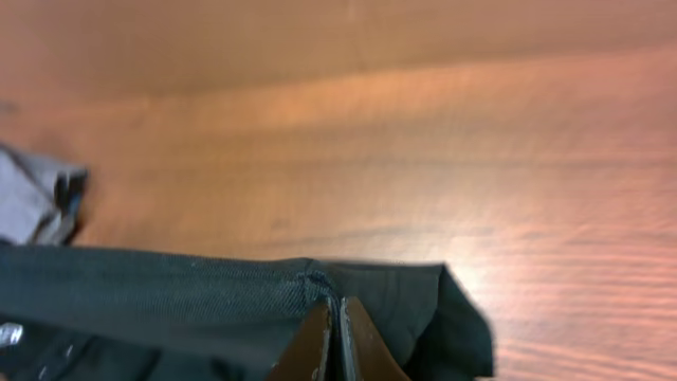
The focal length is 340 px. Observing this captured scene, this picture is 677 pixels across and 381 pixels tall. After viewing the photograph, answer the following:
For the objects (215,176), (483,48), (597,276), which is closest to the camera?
(597,276)

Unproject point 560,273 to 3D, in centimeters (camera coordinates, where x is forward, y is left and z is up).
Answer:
(36.3, -24.0, -9.0)

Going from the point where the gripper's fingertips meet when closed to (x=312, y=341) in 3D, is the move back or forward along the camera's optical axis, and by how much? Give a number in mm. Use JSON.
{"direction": "back", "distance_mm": 28}

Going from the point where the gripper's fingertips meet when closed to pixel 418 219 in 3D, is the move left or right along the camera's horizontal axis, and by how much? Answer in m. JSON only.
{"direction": "right", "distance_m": 0.105}

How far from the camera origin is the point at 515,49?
468 millimetres

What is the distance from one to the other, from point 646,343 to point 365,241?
0.291 meters

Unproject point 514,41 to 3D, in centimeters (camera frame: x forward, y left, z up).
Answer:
(45.5, -24.0, 19.7)

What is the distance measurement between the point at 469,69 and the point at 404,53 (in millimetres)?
99

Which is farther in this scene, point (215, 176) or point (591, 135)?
point (215, 176)

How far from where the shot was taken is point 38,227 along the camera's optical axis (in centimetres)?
52.4

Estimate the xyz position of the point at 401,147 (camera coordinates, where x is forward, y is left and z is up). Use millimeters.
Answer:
(483, -93, 58)

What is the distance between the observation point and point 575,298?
0.349m

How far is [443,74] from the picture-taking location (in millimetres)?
514

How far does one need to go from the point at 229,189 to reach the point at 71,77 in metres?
0.418

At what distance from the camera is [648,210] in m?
0.364

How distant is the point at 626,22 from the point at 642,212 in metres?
0.231

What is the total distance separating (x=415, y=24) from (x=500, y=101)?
15.6 centimetres

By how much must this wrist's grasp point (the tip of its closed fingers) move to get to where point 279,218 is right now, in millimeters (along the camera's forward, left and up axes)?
(397, 79, -7)

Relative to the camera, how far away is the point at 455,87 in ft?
1.642

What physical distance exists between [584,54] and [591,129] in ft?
0.389

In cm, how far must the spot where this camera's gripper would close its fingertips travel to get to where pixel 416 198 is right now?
36.7

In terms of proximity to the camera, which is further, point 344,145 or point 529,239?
point 344,145

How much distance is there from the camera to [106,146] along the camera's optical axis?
0.676 meters

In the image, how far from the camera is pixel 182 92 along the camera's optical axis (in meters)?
0.652

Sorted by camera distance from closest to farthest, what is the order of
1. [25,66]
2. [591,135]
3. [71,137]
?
[591,135]
[25,66]
[71,137]

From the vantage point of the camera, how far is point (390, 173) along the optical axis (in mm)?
471

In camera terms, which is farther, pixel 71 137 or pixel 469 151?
pixel 71 137
